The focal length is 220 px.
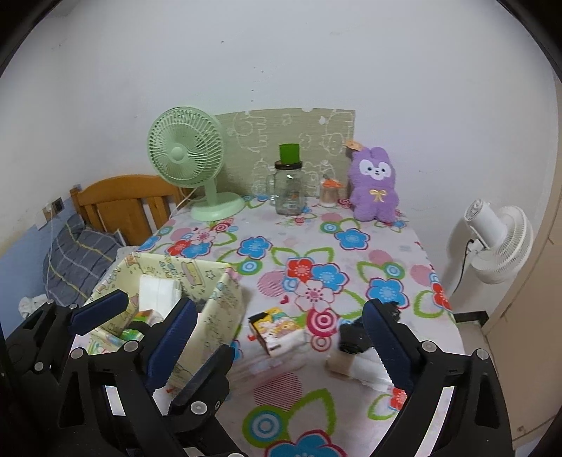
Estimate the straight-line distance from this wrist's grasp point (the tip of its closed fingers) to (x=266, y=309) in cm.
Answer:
21.2

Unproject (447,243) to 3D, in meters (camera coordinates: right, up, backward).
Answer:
(0.663, -0.008, -0.666)

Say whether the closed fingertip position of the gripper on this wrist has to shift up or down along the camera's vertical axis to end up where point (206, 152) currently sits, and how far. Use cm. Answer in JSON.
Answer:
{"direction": "up", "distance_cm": 23.9}

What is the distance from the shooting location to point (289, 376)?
0.766 ft

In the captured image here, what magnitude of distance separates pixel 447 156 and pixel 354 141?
0.33 metres

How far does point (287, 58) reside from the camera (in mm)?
455

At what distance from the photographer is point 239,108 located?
0.57m

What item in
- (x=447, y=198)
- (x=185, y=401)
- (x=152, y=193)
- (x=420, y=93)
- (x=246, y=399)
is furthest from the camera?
(x=152, y=193)

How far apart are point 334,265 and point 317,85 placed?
49.4 centimetres

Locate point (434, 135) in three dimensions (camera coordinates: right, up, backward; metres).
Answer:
(0.480, 0.326, -0.483)

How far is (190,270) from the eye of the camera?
287mm

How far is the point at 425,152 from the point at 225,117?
2.095 ft

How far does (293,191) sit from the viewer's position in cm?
54.3

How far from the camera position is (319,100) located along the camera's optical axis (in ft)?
1.69

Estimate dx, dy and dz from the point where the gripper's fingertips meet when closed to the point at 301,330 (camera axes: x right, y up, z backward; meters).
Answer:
(0.026, -0.072, -0.116)

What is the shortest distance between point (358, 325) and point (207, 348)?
7.56 inches

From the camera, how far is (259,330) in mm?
257

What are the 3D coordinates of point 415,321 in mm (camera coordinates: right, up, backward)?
(214, -126, -275)

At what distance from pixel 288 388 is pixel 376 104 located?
0.68 metres

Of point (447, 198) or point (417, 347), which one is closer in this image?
point (417, 347)

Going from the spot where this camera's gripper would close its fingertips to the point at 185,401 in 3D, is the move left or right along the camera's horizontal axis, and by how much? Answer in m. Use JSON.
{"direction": "left", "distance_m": 0.040}

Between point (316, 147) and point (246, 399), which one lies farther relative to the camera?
point (316, 147)

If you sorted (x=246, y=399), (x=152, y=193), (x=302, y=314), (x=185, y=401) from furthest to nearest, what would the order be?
1. (x=152, y=193)
2. (x=302, y=314)
3. (x=246, y=399)
4. (x=185, y=401)

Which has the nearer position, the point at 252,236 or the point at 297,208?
the point at 252,236

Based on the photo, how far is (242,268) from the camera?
1.350 feet

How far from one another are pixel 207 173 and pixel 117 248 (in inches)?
27.67

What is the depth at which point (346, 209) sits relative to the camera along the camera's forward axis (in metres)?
0.60
